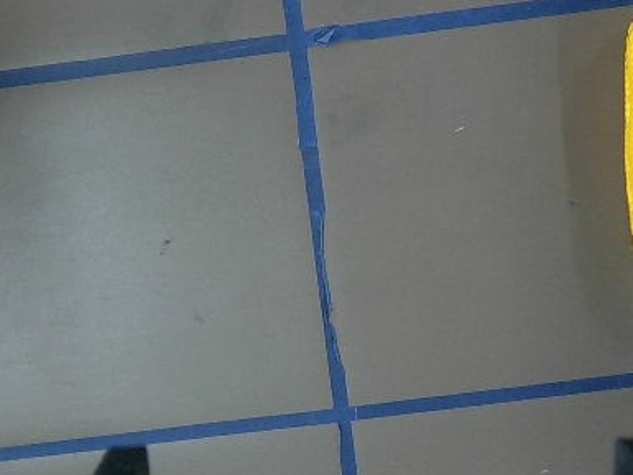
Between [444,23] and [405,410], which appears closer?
[444,23]

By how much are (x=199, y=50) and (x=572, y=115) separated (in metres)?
0.220

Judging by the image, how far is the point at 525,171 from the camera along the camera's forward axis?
1.484ft

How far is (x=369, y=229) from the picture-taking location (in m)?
0.463

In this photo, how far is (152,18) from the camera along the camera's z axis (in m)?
0.424

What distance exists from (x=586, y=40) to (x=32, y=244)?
348 mm

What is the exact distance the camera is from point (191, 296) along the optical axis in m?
0.475

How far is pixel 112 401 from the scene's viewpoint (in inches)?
19.57

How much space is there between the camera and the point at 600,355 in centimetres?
48.9

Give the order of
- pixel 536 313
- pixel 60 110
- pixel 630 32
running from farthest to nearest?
pixel 536 313
pixel 60 110
pixel 630 32

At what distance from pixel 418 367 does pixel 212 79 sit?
22.0 cm

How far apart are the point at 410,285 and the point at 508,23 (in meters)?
0.166

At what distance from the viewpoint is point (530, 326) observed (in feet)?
1.583

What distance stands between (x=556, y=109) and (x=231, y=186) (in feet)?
0.644

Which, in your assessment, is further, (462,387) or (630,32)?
(462,387)

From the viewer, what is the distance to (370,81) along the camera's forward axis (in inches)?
17.15

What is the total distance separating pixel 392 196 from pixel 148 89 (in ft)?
0.511

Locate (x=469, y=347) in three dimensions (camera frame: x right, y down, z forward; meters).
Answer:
(0.096, 0.069, 0.487)

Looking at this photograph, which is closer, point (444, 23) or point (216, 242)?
point (444, 23)

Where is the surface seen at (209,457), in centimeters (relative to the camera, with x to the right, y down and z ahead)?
(-7.0, 14.3, 51.0)

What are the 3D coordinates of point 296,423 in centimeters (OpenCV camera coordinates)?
(-1.3, 12.0, 50.2)

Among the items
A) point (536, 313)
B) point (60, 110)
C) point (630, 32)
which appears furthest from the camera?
point (536, 313)

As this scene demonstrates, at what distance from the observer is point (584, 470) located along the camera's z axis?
514 mm
